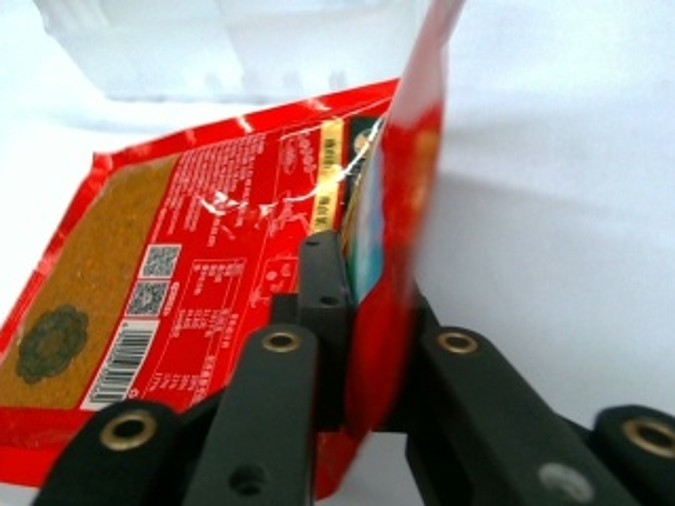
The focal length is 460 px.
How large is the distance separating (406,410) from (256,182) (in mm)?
116

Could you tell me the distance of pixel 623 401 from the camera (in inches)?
4.95

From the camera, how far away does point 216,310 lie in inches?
5.37

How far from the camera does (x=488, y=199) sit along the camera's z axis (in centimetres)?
17.6

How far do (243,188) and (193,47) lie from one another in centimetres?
10.4

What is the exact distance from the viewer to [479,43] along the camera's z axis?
0.240 metres

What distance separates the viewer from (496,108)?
0.206 metres

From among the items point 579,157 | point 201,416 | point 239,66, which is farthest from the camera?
point 239,66

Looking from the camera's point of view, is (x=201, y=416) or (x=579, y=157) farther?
(x=579, y=157)

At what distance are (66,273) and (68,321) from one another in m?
0.025

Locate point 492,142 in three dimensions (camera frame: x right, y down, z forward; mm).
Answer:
(63, -46, 193)

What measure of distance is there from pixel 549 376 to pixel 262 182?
0.372 feet

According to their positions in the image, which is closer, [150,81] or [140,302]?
[140,302]

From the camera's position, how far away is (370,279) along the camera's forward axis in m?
0.082

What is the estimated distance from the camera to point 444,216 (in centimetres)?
17.5

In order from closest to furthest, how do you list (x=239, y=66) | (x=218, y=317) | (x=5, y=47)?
(x=218, y=317) → (x=239, y=66) → (x=5, y=47)

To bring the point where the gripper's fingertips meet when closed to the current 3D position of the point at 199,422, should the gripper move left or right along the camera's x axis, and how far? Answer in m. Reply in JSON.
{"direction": "left", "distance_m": 0.019}

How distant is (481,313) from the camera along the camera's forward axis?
0.487ft

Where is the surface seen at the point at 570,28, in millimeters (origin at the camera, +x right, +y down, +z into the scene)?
(113, -109, 230)

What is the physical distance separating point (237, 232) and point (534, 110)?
0.445ft

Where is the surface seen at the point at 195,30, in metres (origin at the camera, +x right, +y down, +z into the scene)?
(-0.069, -0.107, 0.215)

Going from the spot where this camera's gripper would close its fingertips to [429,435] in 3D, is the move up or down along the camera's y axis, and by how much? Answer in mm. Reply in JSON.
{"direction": "down", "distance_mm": 21}

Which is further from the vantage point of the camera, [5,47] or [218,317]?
[5,47]

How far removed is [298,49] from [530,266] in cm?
13.6

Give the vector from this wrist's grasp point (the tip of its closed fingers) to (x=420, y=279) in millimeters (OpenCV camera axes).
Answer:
(28, 3, 48)

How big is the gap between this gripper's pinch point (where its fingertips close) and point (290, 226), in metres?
0.044

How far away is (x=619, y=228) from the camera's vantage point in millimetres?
157
